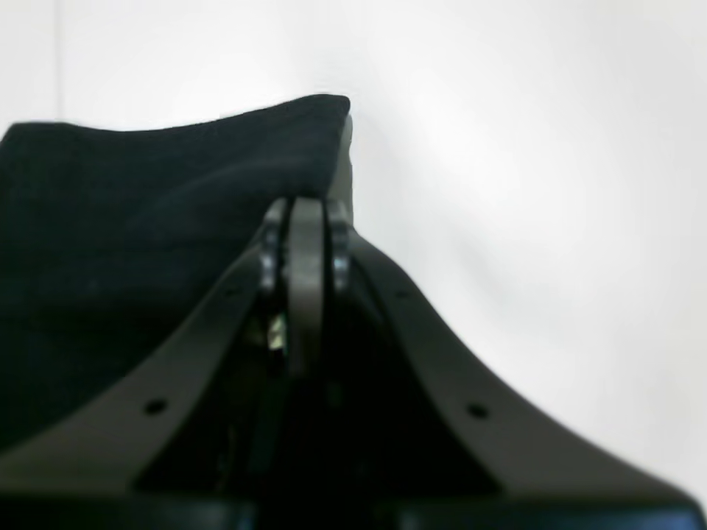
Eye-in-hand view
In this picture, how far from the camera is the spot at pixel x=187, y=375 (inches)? Close to 2.4 in.
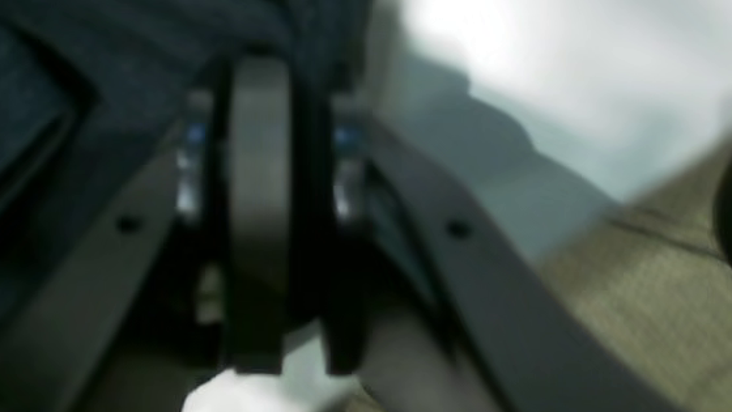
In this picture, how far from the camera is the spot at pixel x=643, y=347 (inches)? Close to 34.5 in.
